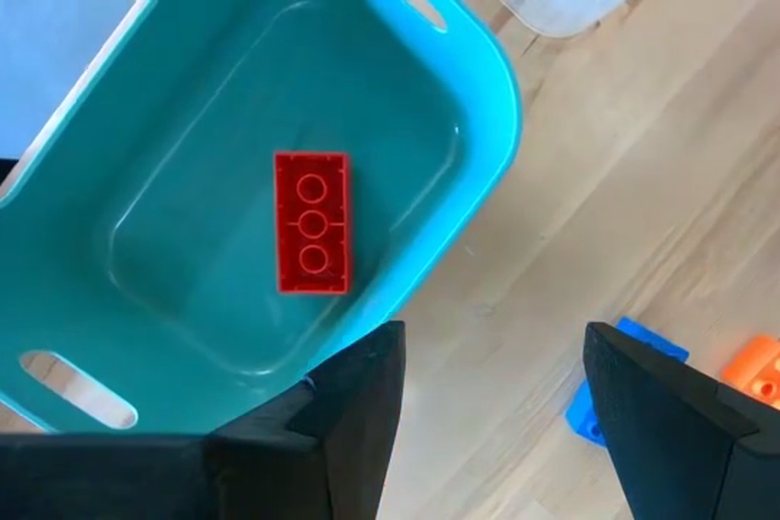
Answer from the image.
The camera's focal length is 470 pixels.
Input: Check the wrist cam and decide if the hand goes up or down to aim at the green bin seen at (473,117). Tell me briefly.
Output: Go up.
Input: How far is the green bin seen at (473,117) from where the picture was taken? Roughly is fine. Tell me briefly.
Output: 21 cm, roughly.
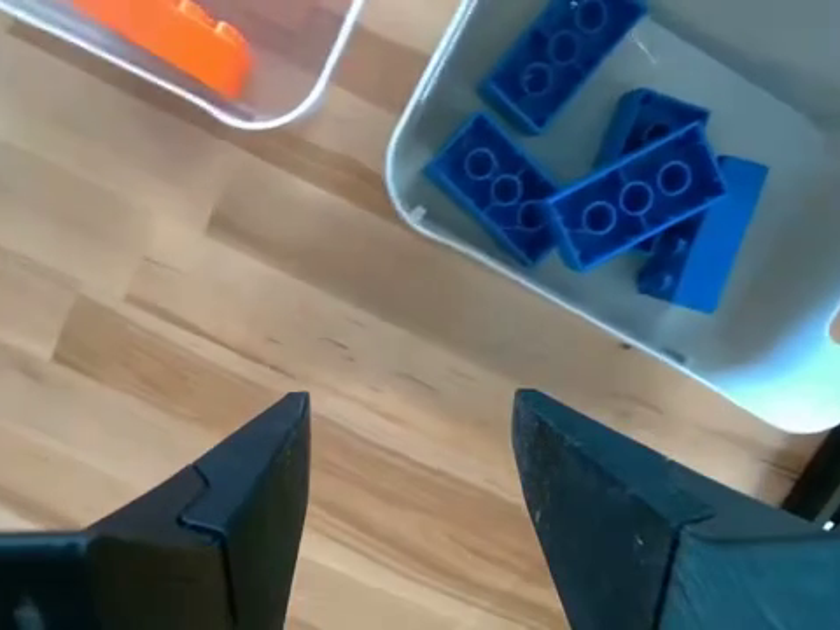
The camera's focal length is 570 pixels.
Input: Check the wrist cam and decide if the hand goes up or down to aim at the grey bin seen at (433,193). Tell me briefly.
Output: Go up.
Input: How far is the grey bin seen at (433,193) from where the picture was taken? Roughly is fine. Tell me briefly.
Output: 26 cm, roughly.
